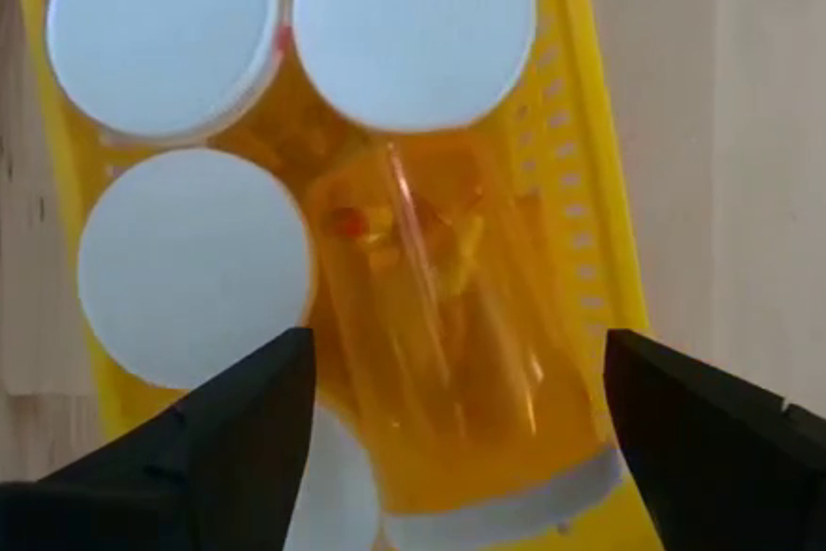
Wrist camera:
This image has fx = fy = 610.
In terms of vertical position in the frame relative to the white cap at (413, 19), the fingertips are further down.
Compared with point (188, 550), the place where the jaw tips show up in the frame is higher.
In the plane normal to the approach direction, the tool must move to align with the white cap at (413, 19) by 0 inches to the left and 2 inches up.
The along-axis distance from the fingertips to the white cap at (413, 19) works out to 1 inch.
